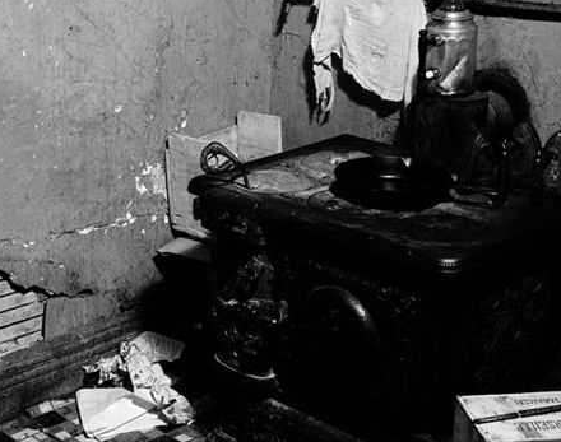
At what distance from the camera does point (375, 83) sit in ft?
12.8

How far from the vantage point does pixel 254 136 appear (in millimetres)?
4270

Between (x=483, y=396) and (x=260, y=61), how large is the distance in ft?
6.57

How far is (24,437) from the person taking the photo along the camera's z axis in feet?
11.8

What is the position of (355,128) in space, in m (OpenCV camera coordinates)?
(0.29, -0.37, 4.07)

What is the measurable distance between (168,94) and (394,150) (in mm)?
926

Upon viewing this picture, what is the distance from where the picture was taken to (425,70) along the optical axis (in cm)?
355

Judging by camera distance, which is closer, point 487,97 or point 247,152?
point 487,97

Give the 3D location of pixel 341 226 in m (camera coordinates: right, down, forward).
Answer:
(0.17, 0.01, 2.90)

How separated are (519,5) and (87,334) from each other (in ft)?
6.51

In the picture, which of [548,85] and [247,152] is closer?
[548,85]

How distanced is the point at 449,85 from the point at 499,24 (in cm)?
28

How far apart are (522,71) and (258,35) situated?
3.96 ft

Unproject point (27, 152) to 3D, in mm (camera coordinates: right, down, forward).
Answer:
(-893, -243, 3580)

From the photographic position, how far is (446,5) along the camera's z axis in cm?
347

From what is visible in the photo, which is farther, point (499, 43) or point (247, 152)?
point (247, 152)

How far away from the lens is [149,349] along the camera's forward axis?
3996mm

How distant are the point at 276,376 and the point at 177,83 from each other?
1.33m

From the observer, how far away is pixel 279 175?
134 inches

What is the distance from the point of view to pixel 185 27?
157 inches

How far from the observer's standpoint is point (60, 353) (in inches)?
151
